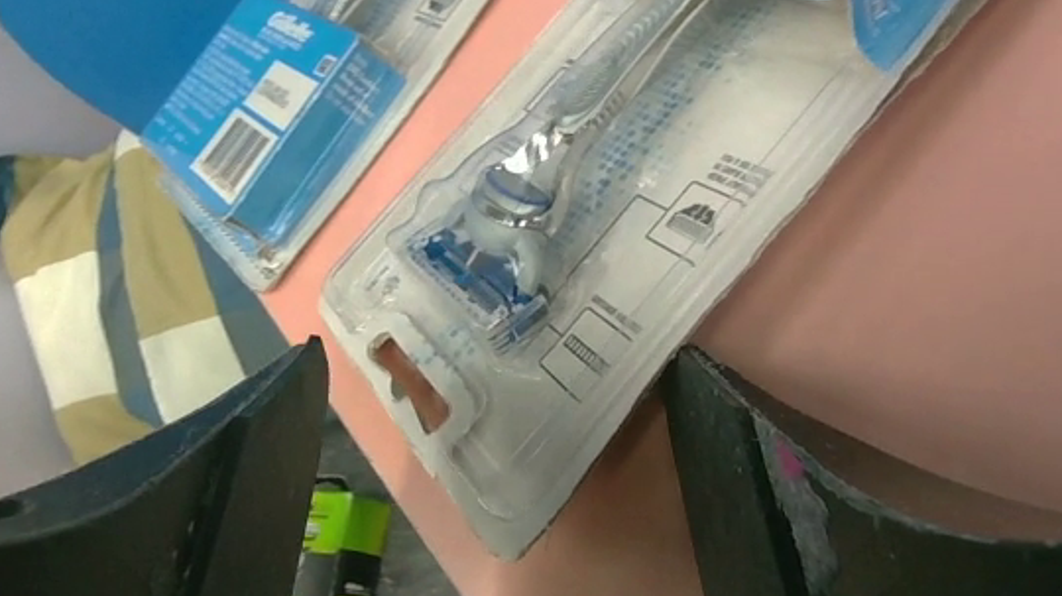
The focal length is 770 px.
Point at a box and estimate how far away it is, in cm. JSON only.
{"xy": [284, 95], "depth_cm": 23.8}
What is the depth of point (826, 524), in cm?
7.7
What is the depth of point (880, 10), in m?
0.139
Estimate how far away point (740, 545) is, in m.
0.104
